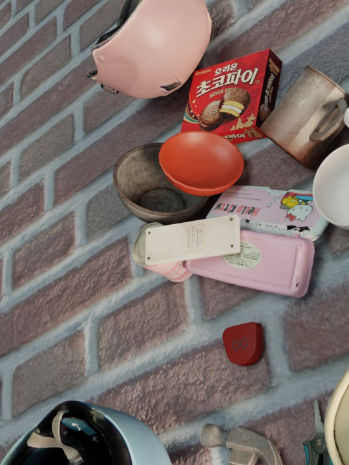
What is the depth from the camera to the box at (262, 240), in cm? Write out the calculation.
Opposite edges: (185, 262), (305, 294)
Actual size parallel to the image plane ≈ 16.4 cm
Apparent size = √((305 − 185)² + (294 − 262)²) = 124 px
Focal length ≈ 590 px
Distance = focal length × actual size ÷ apparent size = 590 × 16.4 ÷ 124 = 78.0 cm
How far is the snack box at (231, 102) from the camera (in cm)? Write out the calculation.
Opposite edges: (255, 52), (234, 143)
Actual size parallel to the image plane ≈ 14.6 cm
Apparent size = √((255 − 234)² + (143 − 52)²) = 93 px
Distance = focal length × actual size ÷ apparent size = 590 × 14.6 ÷ 93 = 92.6 cm
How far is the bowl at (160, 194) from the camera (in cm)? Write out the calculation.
Opposite edges: (126, 152), (186, 221)
Actual size parallel to the image plane ≈ 13.6 cm
Apparent size = √((186 − 126)² + (221 − 152)²) = 91 px
Distance = focal length × actual size ÷ apparent size = 590 × 13.6 ÷ 91 = 88.2 cm
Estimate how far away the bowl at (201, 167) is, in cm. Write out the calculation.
Opposite edges: (159, 163), (244, 163)
Actual size parallel to the image plane ≈ 12.4 cm
Apparent size = 244 − 159 = 85 px
Distance = focal length × actual size ÷ apparent size = 590 × 12.4 ÷ 85 = 86.1 cm
